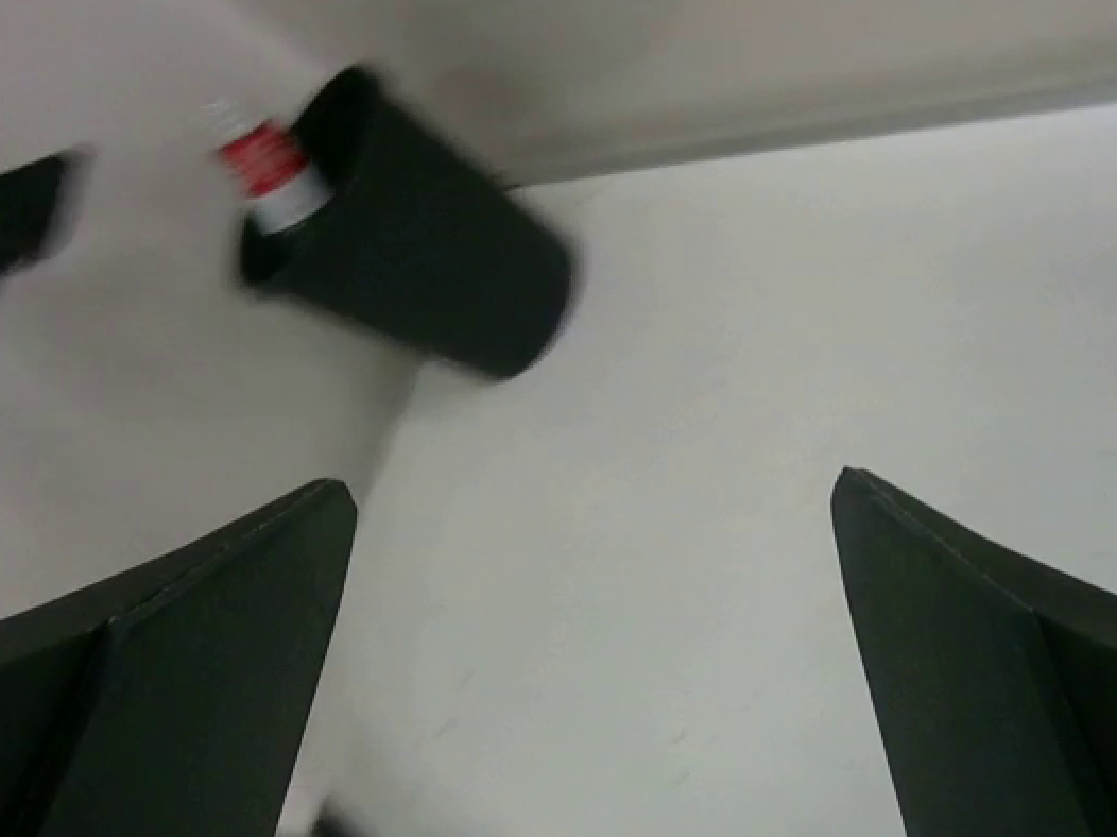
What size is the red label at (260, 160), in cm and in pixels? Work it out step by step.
True span ≈ 5.8 cm
Edge pixels: (238, 176), (291, 140)
Span in pixels = sqrt((291 - 238)^2 + (176 - 140)^2) = 64 px
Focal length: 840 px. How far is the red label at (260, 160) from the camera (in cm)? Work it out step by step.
Distance = focal length * true span / span in pixels = 840 * 5.8 / 64 = 76.1 cm
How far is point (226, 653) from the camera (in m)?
0.103
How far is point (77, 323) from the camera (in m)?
0.823
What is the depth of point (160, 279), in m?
0.877
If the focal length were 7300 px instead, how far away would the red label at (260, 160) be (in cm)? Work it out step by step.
Distance = focal length * true span / span in pixels = 7300 * 5.8 / 64 = 661.6 cm
